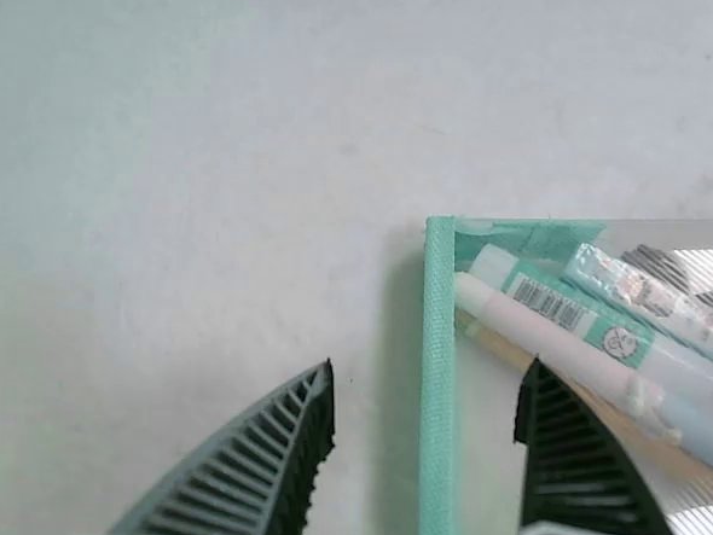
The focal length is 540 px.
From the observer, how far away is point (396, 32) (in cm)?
27.8

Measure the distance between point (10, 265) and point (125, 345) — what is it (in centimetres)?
6.8

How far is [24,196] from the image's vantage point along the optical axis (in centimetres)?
24.8

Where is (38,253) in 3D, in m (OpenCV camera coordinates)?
(-0.134, -0.006, 0.233)

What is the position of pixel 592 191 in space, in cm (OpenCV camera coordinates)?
(9.8, -3.2, 22.5)

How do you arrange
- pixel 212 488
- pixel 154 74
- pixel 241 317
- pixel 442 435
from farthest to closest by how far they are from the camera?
pixel 154 74 > pixel 241 317 > pixel 442 435 > pixel 212 488

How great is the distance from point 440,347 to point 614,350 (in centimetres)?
5.4

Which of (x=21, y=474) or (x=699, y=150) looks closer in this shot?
(x=21, y=474)

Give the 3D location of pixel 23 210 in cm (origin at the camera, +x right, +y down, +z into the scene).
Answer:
(-14.6, -2.5, 24.4)

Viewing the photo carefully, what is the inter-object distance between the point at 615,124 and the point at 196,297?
19.5cm

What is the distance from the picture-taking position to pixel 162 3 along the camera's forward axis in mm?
302

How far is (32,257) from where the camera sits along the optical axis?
0.760ft

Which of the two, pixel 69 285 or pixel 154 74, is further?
pixel 154 74

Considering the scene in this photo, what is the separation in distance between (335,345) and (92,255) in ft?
0.364

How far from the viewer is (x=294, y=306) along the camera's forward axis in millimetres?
211

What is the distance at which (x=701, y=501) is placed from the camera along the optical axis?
0.166m

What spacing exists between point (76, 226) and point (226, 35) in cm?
12.5

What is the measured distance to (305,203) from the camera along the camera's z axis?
0.233 m

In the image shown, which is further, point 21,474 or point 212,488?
point 21,474

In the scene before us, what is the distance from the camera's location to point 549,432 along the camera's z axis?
106 millimetres

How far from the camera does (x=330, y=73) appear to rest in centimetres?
26.8

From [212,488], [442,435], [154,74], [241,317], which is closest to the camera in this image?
[212,488]

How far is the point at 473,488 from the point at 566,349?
5.4 cm
